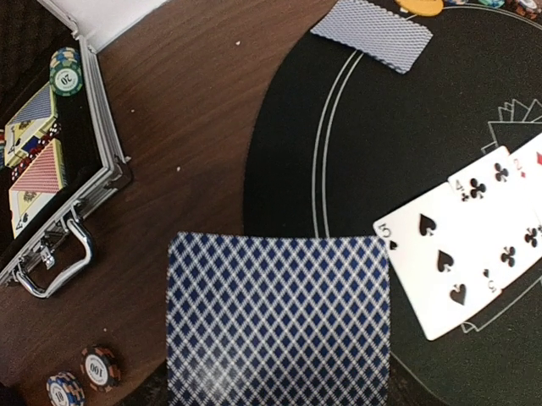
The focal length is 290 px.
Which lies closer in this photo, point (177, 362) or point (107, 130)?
point (177, 362)

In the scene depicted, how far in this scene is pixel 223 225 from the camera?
188 millimetres

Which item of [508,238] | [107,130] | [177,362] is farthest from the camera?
[107,130]

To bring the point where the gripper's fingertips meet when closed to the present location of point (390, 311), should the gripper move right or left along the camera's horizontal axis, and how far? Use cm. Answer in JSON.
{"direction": "right", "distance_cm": 6.7}

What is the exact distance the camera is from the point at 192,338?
0.222 feet

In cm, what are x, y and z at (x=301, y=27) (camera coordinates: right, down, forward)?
(2.0, -15.9, 21.1)

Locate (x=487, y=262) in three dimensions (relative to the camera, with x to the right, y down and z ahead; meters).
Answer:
(0.137, 0.033, 0.150)

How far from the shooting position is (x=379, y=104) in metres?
0.184

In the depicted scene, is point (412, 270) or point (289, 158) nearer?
point (412, 270)

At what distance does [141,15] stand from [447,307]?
410 millimetres

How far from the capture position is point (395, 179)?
0.172 m

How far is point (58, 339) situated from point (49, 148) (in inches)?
7.13

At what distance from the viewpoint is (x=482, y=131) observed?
0.547 feet

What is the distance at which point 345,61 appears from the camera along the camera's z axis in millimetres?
195

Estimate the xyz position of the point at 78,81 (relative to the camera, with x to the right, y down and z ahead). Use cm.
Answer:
(-21.0, -13.7, 22.8)

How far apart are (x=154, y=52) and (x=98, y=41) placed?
0.107 metres

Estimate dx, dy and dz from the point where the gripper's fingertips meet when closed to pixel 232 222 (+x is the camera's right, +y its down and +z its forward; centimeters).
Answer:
(-3.1, -4.6, 9.4)

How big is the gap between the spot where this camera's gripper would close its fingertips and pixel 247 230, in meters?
0.101

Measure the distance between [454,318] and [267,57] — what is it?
23.6 centimetres

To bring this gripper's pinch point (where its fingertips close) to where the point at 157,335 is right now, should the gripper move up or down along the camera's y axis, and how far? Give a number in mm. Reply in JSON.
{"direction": "down", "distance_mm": 37}

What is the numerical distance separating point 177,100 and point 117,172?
0.078m

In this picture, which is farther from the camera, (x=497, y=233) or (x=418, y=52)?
(x=418, y=52)

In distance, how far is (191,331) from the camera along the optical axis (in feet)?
0.224

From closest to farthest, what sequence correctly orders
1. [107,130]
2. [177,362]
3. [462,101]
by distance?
[177,362] → [462,101] → [107,130]

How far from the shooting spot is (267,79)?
0.205m

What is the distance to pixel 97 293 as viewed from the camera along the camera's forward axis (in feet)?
0.642

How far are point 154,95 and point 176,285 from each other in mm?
211
